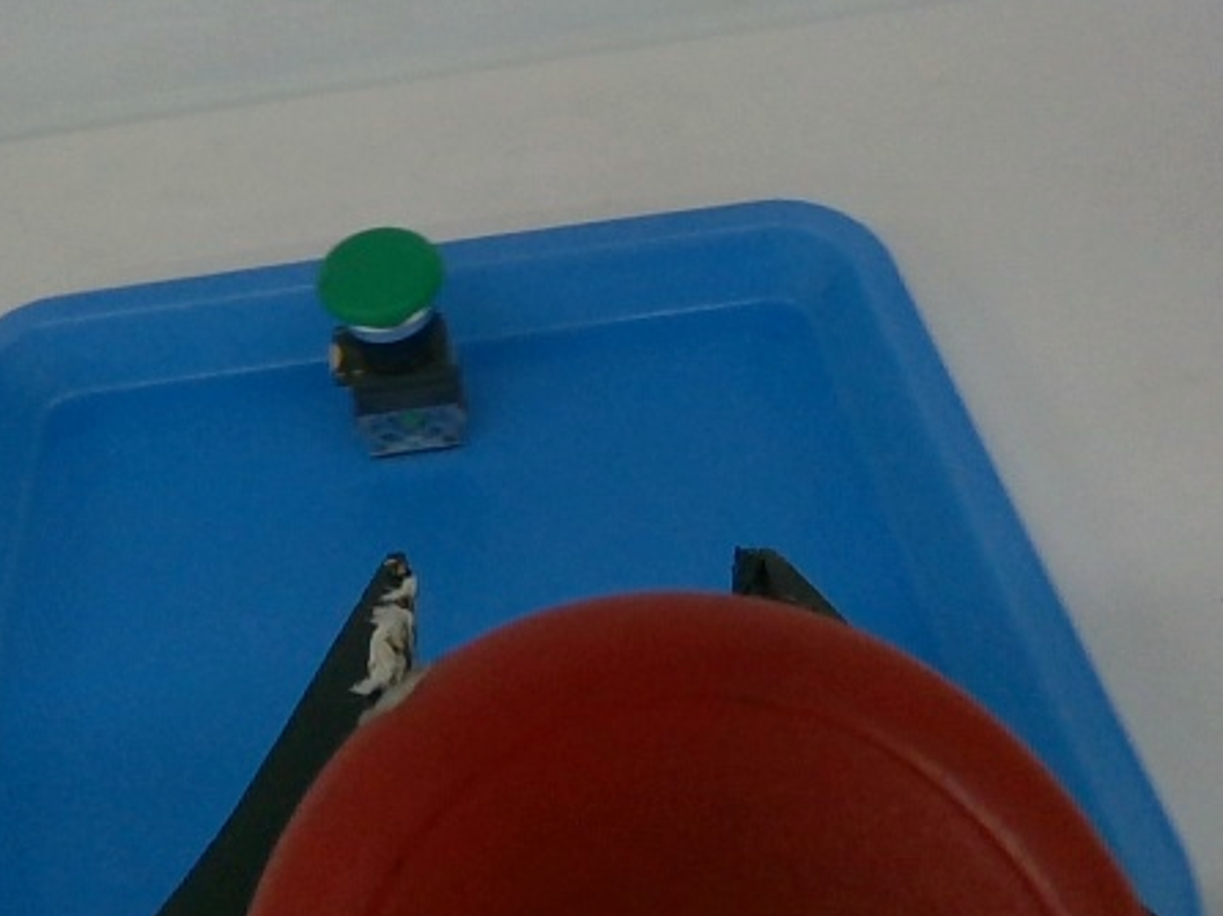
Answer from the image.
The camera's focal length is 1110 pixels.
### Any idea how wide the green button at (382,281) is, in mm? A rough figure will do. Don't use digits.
Thirty-seven millimetres.

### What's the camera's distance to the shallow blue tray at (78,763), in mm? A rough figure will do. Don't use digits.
Three hundred nineteen millimetres.

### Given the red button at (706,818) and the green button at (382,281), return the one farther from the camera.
The green button.

